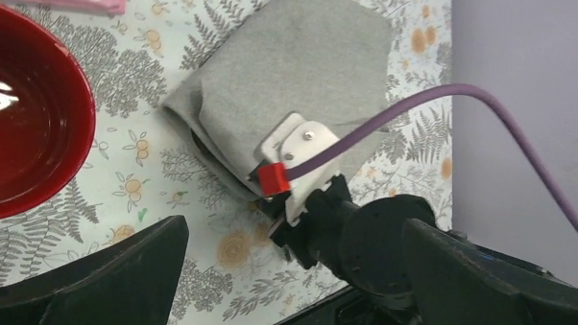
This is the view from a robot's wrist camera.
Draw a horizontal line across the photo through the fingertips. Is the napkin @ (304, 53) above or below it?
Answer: The napkin @ (304, 53) appears above the fingertips in the photo.
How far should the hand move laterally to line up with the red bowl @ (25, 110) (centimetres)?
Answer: The left/right gap between the gripper fingers and the red bowl @ (25, 110) measures 18.8cm left.
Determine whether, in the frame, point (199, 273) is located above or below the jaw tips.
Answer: In the frame, point (199, 273) is below the jaw tips.
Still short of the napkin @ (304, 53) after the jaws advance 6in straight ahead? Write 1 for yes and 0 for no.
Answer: 1
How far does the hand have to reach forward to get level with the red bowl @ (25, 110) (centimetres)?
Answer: The approach-axis offset between the TCP and the red bowl @ (25, 110) is 12.0cm.
